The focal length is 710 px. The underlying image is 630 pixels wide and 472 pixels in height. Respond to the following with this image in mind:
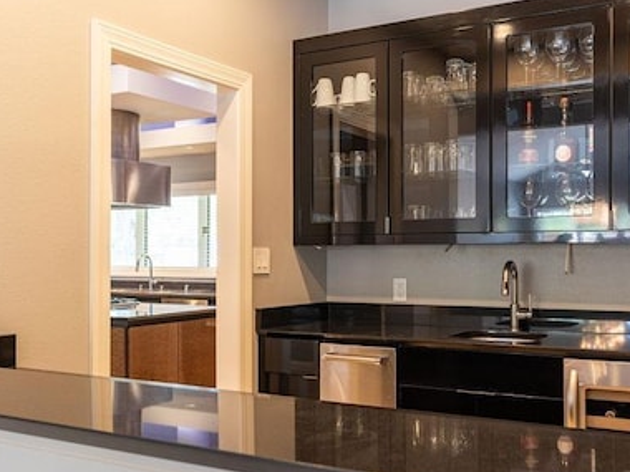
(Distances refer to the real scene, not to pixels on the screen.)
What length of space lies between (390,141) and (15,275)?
1.76 m

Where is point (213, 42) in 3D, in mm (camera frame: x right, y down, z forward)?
(-421, -803, 2994)

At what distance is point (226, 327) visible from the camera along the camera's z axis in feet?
10.3

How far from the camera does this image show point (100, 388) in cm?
128

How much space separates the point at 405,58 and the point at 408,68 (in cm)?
5

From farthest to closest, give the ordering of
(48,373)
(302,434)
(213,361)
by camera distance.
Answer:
1. (213,361)
2. (48,373)
3. (302,434)

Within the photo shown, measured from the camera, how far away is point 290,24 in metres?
3.51

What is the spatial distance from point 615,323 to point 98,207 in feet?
7.03

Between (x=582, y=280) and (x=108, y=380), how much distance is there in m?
2.36

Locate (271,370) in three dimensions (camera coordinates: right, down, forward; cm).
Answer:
(-20, 60, 318)

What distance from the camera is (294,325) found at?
3400 millimetres

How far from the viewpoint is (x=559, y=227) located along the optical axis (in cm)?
284

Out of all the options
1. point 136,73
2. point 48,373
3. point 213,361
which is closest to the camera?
point 48,373

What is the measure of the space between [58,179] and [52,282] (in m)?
0.33

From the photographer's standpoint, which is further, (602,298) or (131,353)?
(131,353)

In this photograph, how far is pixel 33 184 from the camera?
2214 millimetres

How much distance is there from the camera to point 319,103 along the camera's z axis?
137 inches

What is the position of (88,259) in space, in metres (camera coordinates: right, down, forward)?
(-0.74, 0.08, 2.37)

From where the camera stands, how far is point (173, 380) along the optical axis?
4037 mm

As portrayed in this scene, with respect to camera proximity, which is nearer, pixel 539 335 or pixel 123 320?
pixel 539 335

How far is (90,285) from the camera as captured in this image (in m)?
2.37

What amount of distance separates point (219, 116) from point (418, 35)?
962 millimetres

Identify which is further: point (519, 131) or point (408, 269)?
point (408, 269)
